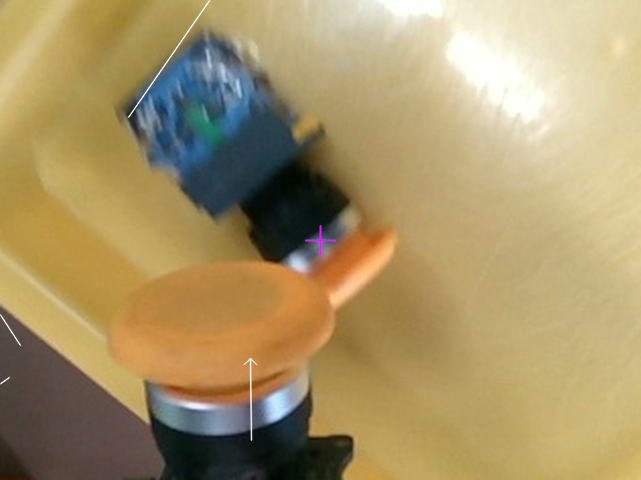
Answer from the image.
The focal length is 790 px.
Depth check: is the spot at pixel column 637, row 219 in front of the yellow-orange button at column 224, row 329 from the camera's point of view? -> nope
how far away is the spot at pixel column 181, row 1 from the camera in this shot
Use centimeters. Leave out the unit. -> 22.4
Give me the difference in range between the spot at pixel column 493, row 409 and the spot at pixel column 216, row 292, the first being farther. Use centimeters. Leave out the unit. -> 10.8
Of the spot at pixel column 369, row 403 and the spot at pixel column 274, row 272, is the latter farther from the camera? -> nope
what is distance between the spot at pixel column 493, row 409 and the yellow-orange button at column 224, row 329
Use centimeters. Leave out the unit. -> 14.4
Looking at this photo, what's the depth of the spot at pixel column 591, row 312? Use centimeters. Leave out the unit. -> 24.1
